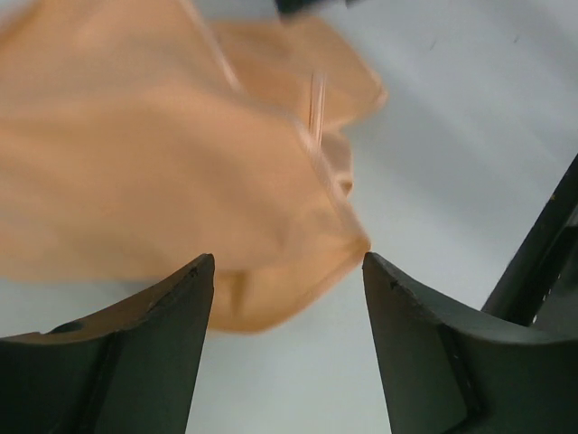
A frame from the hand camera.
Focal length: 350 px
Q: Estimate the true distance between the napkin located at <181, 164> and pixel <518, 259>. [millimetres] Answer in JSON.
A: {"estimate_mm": 275}
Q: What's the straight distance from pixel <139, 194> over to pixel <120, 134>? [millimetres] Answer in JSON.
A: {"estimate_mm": 35}
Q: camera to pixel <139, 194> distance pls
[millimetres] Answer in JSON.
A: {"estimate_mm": 206}
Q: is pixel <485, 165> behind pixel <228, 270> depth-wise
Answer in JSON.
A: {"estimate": true}
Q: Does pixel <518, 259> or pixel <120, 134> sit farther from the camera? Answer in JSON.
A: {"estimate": "pixel <518, 259>"}
